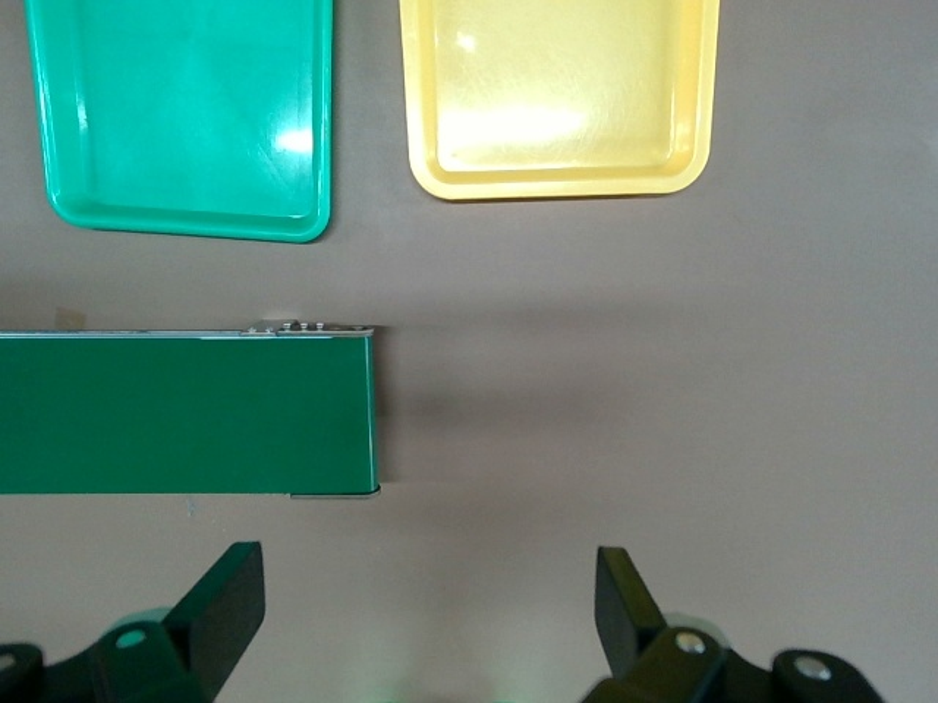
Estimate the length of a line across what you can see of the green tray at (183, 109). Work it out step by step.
Actual size: about 25.3 cm
Opposite edges: (38, 120), (329, 120)
Apparent size = 329 - 38 = 291 px
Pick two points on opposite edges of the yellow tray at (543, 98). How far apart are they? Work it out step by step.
Actual size: about 26.6 cm
Opposite edges: (406, 99), (711, 99)
Apparent size = 711 - 406 = 305 px
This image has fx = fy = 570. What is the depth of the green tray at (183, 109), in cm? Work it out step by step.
Distance = focal length * actual size / apparent size = 570 * 25.3 / 291 = 49.6 cm
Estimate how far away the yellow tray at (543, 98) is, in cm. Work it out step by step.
Distance = focal length * actual size / apparent size = 570 * 26.6 / 305 = 49.7 cm
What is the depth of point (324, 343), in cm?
49.3
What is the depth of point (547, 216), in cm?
53.4
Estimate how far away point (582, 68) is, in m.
0.50
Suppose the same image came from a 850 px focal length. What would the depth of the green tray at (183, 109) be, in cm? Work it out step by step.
Distance = focal length * actual size / apparent size = 850 * 25.3 / 291 = 73.9 cm
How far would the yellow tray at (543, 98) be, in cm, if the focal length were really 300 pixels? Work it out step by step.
Distance = focal length * actual size / apparent size = 300 * 26.6 / 305 = 26.2 cm
